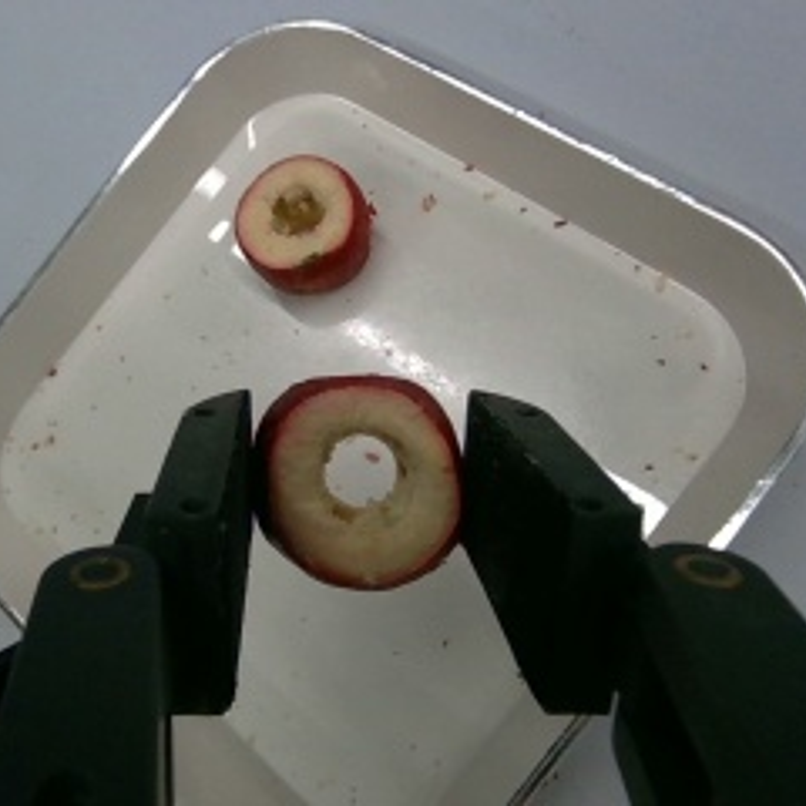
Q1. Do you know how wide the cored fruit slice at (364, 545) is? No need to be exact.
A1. about 0.02 m

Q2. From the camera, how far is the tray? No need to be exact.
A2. about 0.15 m

